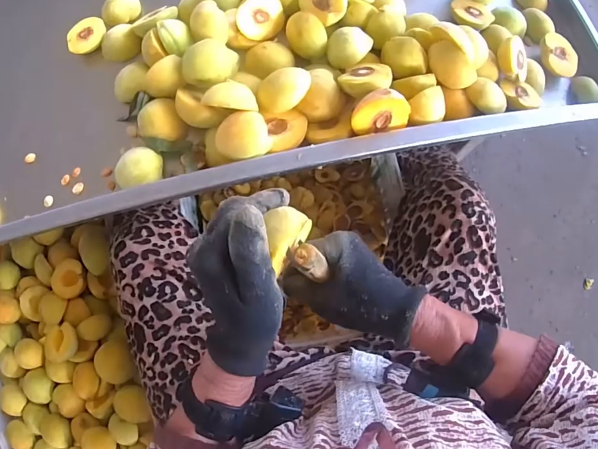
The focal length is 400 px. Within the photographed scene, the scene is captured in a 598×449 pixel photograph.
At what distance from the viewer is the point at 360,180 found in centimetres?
68.2

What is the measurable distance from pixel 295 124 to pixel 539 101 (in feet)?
1.14

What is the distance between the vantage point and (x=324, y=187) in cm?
67.5

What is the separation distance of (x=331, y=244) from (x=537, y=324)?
2.573ft

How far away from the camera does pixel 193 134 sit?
49.8cm

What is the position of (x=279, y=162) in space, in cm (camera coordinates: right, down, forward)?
(-2.1, -6.6, 42.9)

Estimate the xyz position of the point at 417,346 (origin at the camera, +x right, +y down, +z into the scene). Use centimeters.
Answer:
(10.0, 9.7, 31.0)

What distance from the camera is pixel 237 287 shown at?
10.79 inches

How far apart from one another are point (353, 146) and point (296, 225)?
166 mm

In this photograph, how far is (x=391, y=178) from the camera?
610 millimetres

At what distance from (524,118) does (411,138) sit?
0.17m

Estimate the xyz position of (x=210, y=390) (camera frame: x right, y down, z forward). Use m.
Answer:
(-0.068, 0.134, 0.298)

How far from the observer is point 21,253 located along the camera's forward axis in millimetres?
570

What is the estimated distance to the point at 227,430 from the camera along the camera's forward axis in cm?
29.9

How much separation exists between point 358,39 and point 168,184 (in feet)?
0.94

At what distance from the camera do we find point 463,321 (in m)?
0.31

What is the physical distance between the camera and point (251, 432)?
0.33 metres

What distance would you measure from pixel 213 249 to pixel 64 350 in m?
0.43
